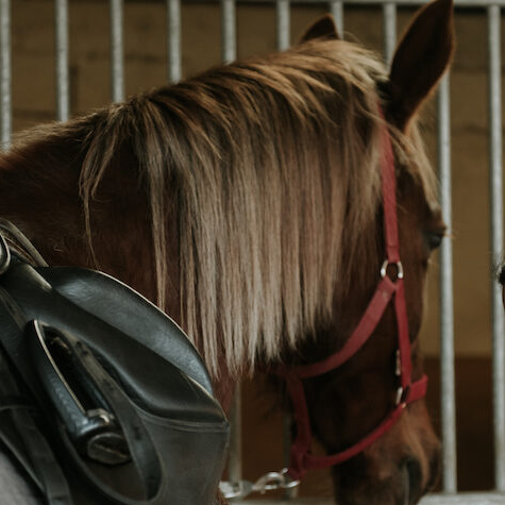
### Give the 3D distance separating the vertical metal bar at <495, 235> and the metal stall bar at <448, 298>. Reply in plain English.
The actual distance between the vertical metal bar at <495, 235> and the metal stall bar at <448, 298> is close to 0.6 feet.

### Tell me the distance from the camera to the vertical metal bar at <495, 235>. Reply in plain English.
The range from the camera to the vertical metal bar at <495, 235> is 9.1 feet.

### If you measured straight from the spot at pixel <228, 321> to the spot at pixel <204, 434> with a ruler, what would you get? Reply in plain English.
A straight line from the spot at pixel <228, 321> to the spot at pixel <204, 434> would be 1.1 feet long.

